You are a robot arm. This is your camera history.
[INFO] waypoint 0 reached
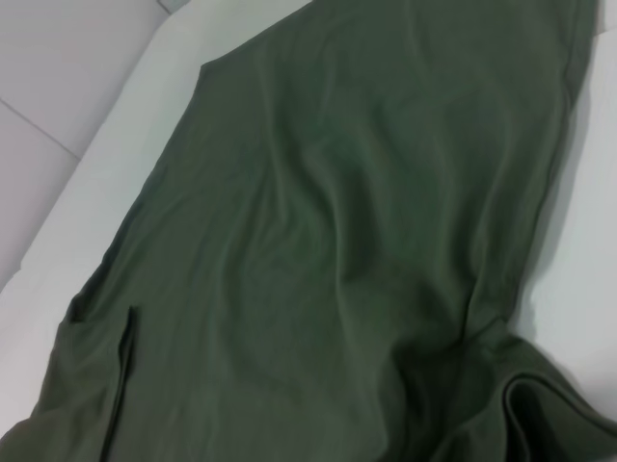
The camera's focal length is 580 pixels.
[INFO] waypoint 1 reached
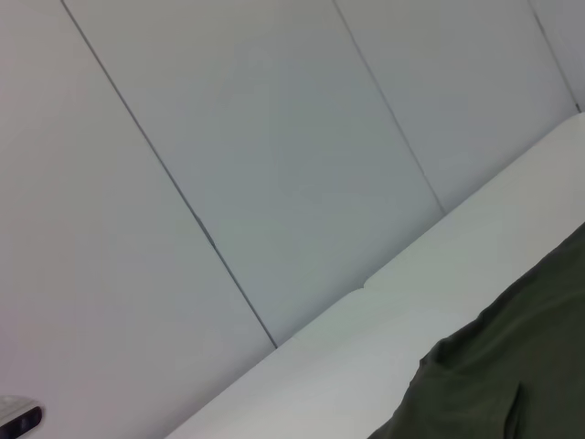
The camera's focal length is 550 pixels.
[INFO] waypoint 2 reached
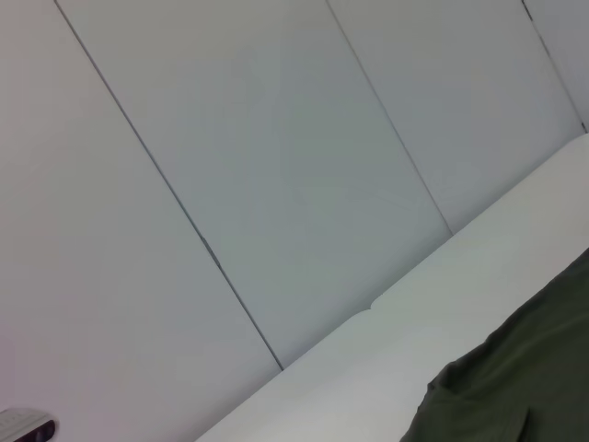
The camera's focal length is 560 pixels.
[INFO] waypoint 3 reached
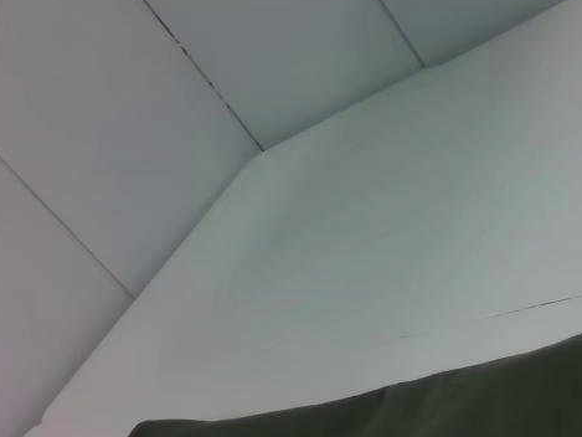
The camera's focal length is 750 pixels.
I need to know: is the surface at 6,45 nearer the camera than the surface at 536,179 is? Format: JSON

{"estimate": false}

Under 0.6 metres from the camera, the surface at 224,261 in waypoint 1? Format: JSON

{"estimate": false}

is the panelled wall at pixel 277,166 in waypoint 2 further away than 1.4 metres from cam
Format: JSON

{"estimate": false}

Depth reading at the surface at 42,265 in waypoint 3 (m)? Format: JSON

{"estimate_m": 1.053}

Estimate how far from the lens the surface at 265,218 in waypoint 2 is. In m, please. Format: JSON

{"estimate_m": 0.843}

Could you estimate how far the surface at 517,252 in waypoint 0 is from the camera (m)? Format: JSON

{"estimate_m": 0.289}

